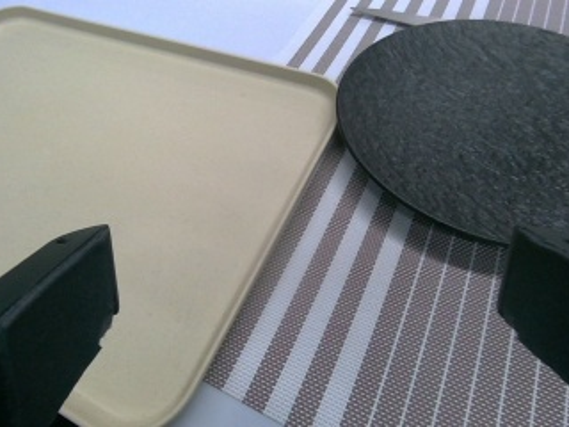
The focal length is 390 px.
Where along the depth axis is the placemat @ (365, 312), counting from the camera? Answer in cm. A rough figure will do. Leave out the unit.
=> 21
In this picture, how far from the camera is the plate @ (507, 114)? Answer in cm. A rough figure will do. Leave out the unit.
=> 28
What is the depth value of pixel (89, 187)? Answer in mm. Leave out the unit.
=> 264
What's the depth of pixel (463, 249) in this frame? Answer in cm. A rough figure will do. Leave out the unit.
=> 23
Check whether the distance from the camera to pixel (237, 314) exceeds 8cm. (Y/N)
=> Y
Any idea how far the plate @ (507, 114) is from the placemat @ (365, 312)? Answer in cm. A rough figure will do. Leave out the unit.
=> 18
